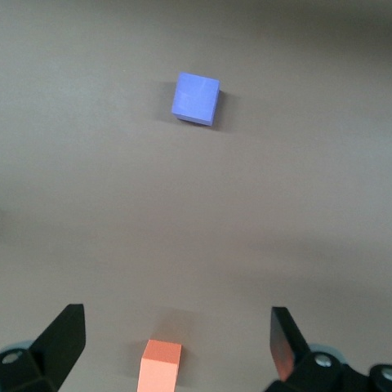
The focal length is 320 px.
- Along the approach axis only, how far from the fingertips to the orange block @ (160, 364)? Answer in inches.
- Roughly 12.6 inches.
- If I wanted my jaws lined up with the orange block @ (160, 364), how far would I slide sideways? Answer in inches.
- 2.1 inches to the left.
